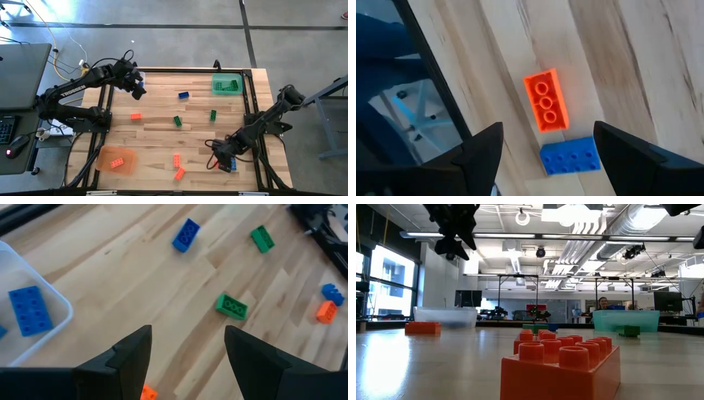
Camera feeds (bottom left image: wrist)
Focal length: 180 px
[INFO] the blue block seen at (31,310) actual length: 6.5 cm.
